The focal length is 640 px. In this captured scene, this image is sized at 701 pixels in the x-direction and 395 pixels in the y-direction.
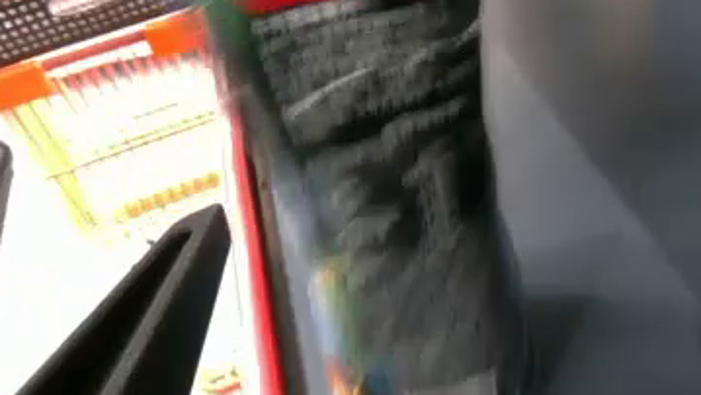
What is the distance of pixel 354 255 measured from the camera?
5.89 inches

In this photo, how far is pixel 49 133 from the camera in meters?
0.81

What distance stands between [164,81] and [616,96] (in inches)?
23.98

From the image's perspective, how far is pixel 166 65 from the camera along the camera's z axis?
2.603ft

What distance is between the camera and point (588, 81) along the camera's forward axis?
1.070 feet

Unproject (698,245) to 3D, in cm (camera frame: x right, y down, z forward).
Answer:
(13.8, 1.9, 23.8)

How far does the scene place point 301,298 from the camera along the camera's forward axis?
0.851ft

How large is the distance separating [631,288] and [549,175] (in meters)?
0.07

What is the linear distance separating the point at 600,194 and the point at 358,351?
0.15 metres

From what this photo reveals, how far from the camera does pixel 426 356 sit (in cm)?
16.1

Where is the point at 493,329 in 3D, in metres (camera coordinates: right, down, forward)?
(0.038, 0.035, 0.163)

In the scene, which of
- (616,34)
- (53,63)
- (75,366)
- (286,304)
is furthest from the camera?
(53,63)

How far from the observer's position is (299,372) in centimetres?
23.6

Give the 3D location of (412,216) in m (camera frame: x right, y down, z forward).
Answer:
(0.014, 0.004, 0.143)

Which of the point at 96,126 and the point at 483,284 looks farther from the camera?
the point at 96,126

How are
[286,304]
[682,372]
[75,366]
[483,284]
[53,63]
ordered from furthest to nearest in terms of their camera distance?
[53,63] > [286,304] > [682,372] > [483,284] > [75,366]

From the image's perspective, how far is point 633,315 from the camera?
222 millimetres

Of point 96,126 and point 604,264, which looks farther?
point 96,126

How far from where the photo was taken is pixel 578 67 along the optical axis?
33.7 cm

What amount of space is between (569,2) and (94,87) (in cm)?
58.5

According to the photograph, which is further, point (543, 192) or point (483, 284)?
point (543, 192)

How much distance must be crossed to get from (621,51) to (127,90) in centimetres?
61.7

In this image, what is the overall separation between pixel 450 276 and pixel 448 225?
0.54 inches
